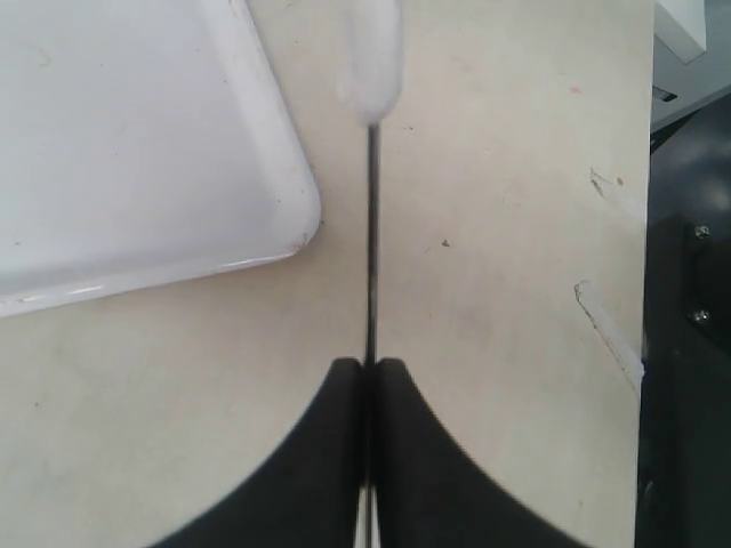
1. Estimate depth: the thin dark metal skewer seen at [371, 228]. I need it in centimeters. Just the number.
27.7
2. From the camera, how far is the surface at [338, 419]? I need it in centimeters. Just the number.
8.9
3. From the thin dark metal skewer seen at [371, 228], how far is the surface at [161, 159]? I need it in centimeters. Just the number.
10.1
